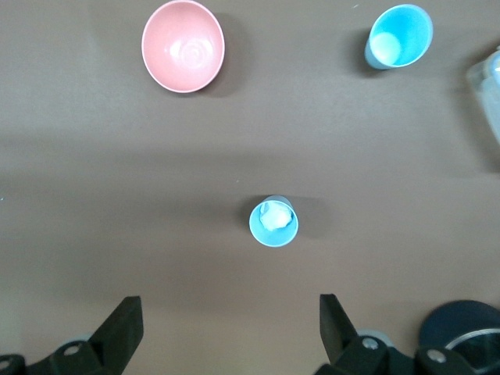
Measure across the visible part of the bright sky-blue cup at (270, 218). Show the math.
True span ≈ 8.2 cm
Edges: (257, 205), (292, 239)
Span in the image = √((292 − 257)² + (239 − 205)²) = 49 px
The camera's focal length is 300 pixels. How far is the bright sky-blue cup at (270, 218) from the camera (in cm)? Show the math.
Distance from the camera = focal length × true span ÷ span in the image = 300 × 8.2 ÷ 49 = 50.2 cm
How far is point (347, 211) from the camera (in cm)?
53.7
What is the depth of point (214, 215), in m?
0.580
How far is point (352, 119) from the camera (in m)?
0.502
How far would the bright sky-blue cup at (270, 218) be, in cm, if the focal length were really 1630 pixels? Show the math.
Distance from the camera = focal length × true span ÷ span in the image = 1630 × 8.2 ÷ 49 = 272.8 cm
